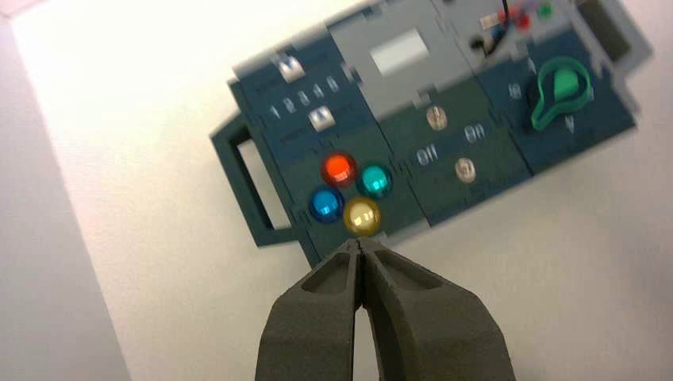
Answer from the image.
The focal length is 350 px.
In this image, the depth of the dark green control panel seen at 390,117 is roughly 31.6 cm.
